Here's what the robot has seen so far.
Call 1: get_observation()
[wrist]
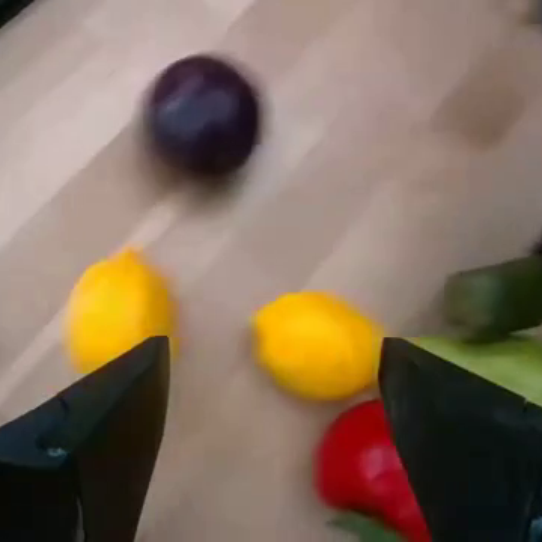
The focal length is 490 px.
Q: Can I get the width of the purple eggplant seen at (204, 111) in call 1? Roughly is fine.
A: 6cm
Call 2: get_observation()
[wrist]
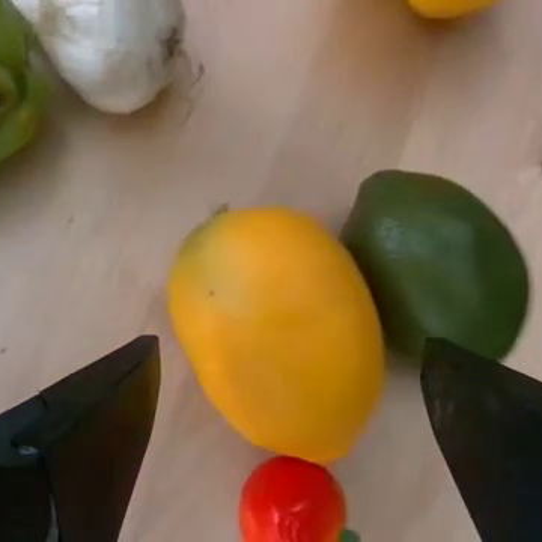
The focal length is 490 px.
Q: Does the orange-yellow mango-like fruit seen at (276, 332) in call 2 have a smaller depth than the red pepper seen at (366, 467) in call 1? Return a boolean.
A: true
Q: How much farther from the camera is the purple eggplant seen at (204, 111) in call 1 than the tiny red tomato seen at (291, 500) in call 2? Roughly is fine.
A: 10cm
